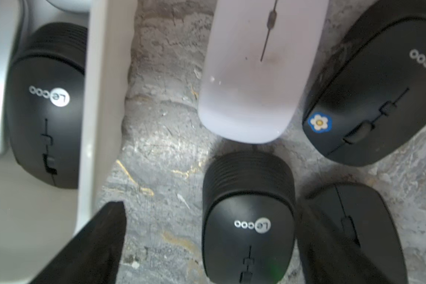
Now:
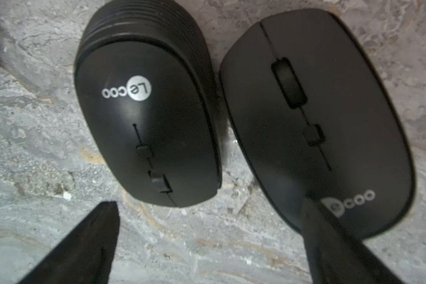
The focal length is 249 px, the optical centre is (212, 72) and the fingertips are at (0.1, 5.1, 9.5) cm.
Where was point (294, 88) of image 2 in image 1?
[352, 235]
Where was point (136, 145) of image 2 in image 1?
[245, 257]
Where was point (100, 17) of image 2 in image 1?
[238, 167]
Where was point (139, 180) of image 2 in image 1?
[230, 274]
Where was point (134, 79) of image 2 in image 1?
[261, 219]
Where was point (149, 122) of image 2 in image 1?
[260, 245]
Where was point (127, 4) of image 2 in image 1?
[258, 161]
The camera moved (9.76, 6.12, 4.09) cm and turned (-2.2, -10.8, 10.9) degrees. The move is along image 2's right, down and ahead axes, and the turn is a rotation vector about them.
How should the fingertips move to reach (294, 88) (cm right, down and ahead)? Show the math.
Same point in image 1: (352, 235)
Lens distortion: small
Corrected for the turn = (352, 235) rotated by (2.2, 10.8, -10.9) degrees = (450, 207)
Disparity in x = 450 - 294 = 156 px
Pixels from centre = 450 - 212 = 238 px
Depth = (focal length × move right - pixels from centre × move ahead) / disparity = (249 × 9.76 - 238 × 4.09) / 156 = (2430.24 - 973.42) / 156 = 1456.82 / 156 = 9.3 cm
Right of the camera = (x - centre x) × depth / focal length = (294 - 212) × 9.3 / 249 = 3.1 cm
Down from the camera = (y - centre y) × depth / focal length = (88 - 72) × 9.3 / 249 = 0.6 cm
From the fingertips = (right, down, depth) - fingertips = (3.1, 0.6, 9.3) - (0.1, 5.1, 9.5) = (3.0, -4.5, -0.2) cm
Between the fingers? no
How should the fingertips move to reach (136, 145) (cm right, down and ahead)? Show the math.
Same point in image 1: (245, 257)
Lens distortion: small
Corrected for the turn = (245, 257) rotated by (2.2, 10.8, -10.9) degrees = (328, 238)
Disparity in x = 328 - 136 = 192 px
Pixels from centre = 328 - 212 = 116 px
Depth = (focal length × move right - pixels from centre × move ahead) / disparity = (249 × 9.76 - 116 × 4.09) / 192 = (2430.24 - 474.44) / 192 = 1955.8 / 192 = 10.2 cm
Right of the camera ≈ -3.1 cm
Down from the camera ≈ 2.8 cm
From the fingertips = (right, down, depth) - fingertips = (-3.1, 2.8, 10.2) - (0.1, 5.1, 9.5) = (-3.2, -2.3, 0.7) cm
Between the fingers? no
